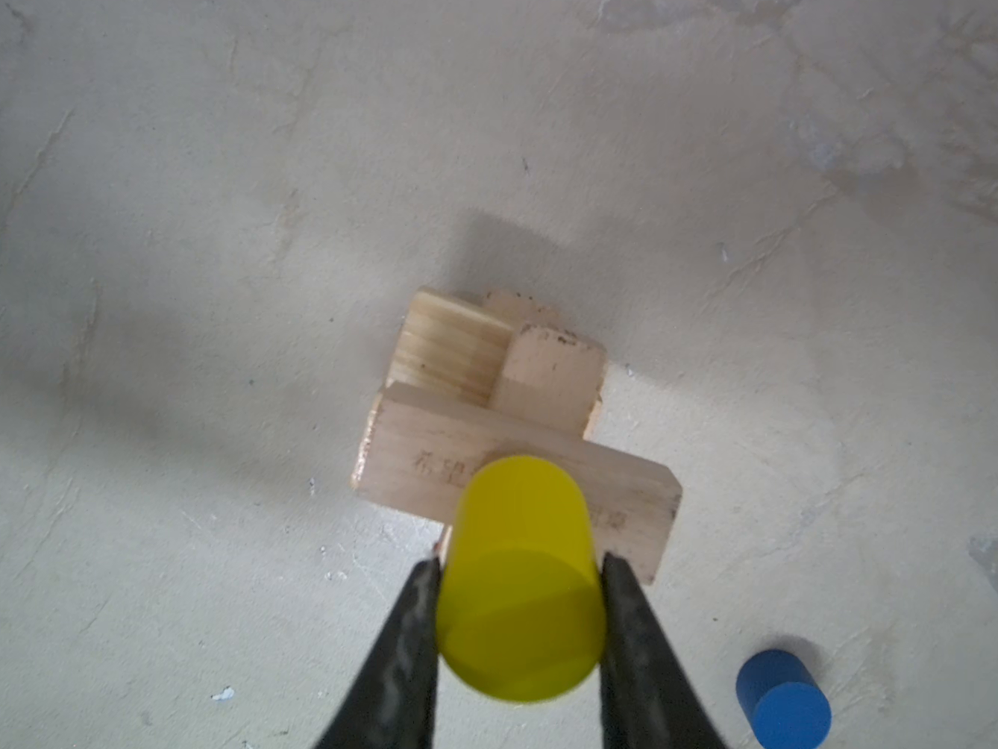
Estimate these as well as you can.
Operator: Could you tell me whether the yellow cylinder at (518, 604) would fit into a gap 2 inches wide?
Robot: Yes
